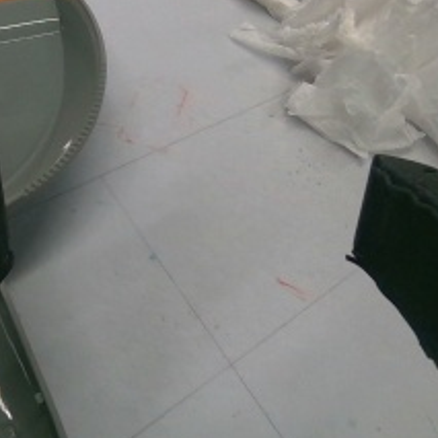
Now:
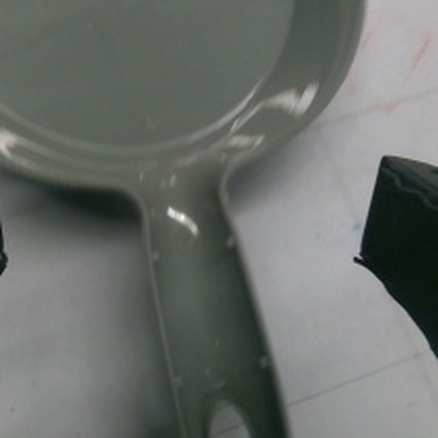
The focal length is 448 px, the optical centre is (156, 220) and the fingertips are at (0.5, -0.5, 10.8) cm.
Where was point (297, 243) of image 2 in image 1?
[97, 285]
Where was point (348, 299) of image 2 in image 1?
[156, 326]
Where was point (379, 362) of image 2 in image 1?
[197, 381]
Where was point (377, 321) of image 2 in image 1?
[188, 341]
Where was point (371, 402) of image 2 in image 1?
[197, 423]
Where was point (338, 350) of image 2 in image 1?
[154, 379]
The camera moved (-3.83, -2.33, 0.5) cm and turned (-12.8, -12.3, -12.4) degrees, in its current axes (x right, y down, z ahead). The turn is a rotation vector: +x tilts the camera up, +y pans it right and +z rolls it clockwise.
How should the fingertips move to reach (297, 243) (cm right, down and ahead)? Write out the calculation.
Same point in image 1: (97, 285)
Lens distortion: small
With the camera's turn undone = (97, 285) rotated by (12.8, 12.3, 12.4) degrees = (192, 181)
Parallax in x = 192 - 297 = -105 px
Pixels from centre = 192 - 156 = 36 px
Depth = (focal length · move right - pixels from centre · move ahead) / parallax = (448 · (-3.83) - 36 · 0.5) / (-105) = (-1715.84 - 18) / (-105) = -1733.84 / (-105) = 16.5 cm
Right of the camera = (x - centre x) · depth / focal length = (297 - 156) · 16.5 / 448 = 5.2 cm
Down from the camera = (y - centre y) · depth / focal length = (243 - 220) · 16.5 / 448 = 0.8 cm
Offset = (right, down, depth) - fingertips = (5.2, 0.8, 16.5) - (0.5, -0.5, 10.8) = (4.7, 1.3, 5.7) cm
If I closed now, would that point be between the fingertips? no
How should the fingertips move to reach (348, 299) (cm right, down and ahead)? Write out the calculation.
Same point in image 1: (156, 326)
Lens distortion: small
With the camera's turn undone = (156, 326) rotated by (12.8, 12.3, 12.4) degrees = (240, 233)
Parallax in x = 240 - 348 = -108 px
Pixels from centre = 240 - 156 = 84 px
Depth = (focal length · move right - pixels from centre · move ahead) / parallax = (448 · (-3.83) - 84 · 0.5) / (-108) = (-1715.84 - 42) / (-108) = -1757.84 / (-108) = 16.3 cm
Right of the camera = (x - centre x) · depth / focal length = (348 - 156) · 16.3 / 448 = 7.0 cm
Down from the camera = (y - centre y) · depth / focal length = (299 - 220) · 16.3 / 448 = 2.9 cm
Offset = (right, down, depth) - fingertips = (7.0, 2.9, 16.3) - (0.5, -0.5, 10.8) = (6.5, 3.4, 5.5) cm
If I closed now, would that point be between the fingertips? no
